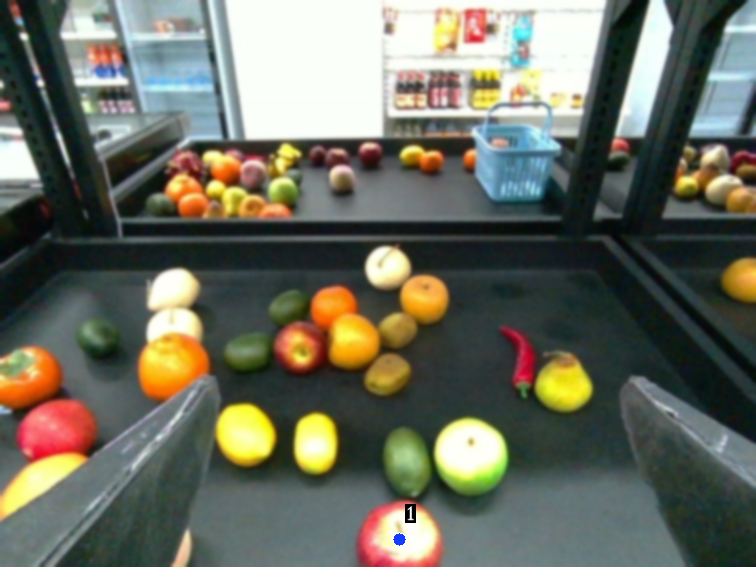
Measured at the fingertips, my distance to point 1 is 403 millimeters.
